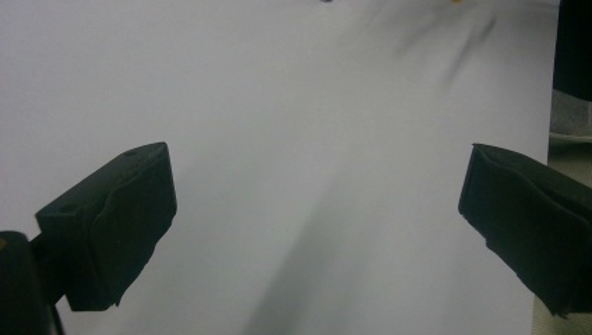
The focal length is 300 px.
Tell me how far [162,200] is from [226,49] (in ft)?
0.67

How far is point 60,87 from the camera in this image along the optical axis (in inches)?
8.18

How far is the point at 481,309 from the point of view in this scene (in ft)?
0.54

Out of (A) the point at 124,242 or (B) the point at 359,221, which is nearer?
(A) the point at 124,242

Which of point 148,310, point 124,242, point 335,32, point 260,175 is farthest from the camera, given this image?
point 335,32

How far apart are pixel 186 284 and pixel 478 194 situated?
13.6cm

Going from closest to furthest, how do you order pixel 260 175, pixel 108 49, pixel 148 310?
pixel 148 310, pixel 260 175, pixel 108 49

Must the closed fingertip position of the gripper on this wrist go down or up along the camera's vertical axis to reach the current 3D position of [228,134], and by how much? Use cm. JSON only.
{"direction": "up", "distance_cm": 2.9}

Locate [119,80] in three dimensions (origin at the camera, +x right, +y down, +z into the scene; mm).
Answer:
(-128, -63, 219)

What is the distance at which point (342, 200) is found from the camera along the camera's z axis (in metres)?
0.19

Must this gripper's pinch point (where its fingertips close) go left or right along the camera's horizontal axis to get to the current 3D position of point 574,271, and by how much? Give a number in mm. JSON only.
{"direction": "right", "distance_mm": 45}

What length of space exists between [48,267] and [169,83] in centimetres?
19.4

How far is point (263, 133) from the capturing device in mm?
211

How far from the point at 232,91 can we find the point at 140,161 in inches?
6.45

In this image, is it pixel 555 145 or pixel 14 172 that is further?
pixel 555 145

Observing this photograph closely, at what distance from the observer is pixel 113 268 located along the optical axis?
63 mm

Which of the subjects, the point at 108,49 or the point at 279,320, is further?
the point at 108,49

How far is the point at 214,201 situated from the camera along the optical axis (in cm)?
17.8

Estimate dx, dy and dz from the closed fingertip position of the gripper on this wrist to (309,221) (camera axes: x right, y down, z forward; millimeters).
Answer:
(-2, 26, 68)

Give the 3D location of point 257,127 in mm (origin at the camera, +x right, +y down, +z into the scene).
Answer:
(-26, -28, 213)

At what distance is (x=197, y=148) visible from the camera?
0.646 feet

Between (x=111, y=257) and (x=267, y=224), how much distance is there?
11.7 centimetres

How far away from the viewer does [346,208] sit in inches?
7.42

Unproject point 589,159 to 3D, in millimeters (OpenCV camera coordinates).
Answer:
(268, -6, 273)

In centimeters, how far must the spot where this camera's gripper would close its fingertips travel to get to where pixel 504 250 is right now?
5.8

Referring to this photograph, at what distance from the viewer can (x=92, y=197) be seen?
2.33 inches

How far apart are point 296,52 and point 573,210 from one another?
240 millimetres
